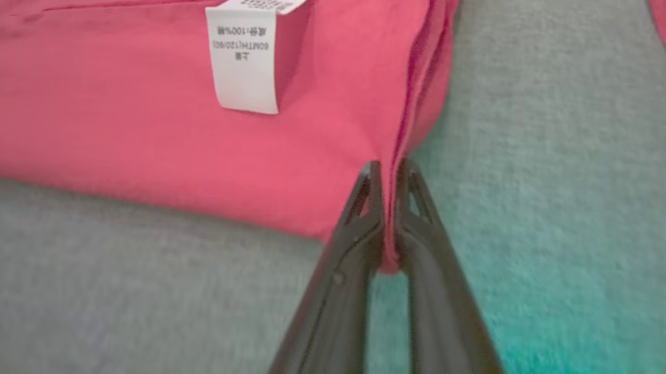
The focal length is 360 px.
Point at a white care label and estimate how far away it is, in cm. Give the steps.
Position in the image: (255, 22)
Endpoints: (210, 57), (298, 50)
Apparent size = √((298 − 210)² + (57 − 50)²) = 88 px
True size ≈ 2.9 cm
Distance from the camera = focal length × true size ÷ apparent size = 360 × 2.9 ÷ 88 = 11.9 cm
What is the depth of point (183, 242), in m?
0.114
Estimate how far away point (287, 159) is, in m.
0.116
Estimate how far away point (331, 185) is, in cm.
10.9
